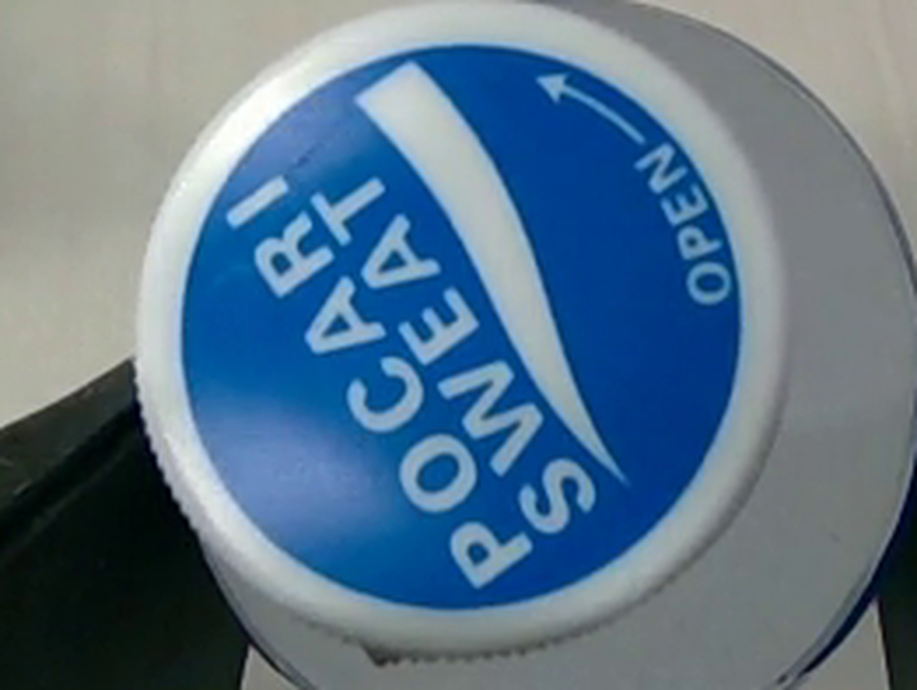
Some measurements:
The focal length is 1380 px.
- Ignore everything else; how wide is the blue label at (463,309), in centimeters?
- Roughly 3.6 cm.
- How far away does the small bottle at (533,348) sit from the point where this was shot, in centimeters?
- Around 8.5 cm.
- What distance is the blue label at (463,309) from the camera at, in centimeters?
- About 8.6 cm.
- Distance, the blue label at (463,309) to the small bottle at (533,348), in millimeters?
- The distance is about 5 mm.
